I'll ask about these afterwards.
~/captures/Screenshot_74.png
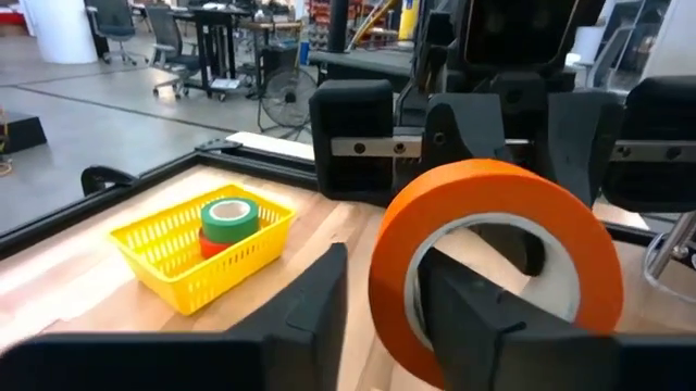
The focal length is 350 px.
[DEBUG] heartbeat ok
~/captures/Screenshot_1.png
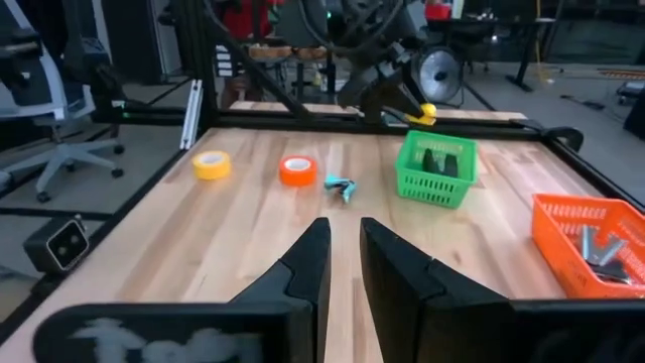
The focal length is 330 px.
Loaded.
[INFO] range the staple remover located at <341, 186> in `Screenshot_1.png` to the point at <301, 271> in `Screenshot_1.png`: 0.446 m
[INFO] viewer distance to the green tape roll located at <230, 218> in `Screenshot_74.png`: 0.379 m
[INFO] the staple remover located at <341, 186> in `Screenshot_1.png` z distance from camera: 0.513 m
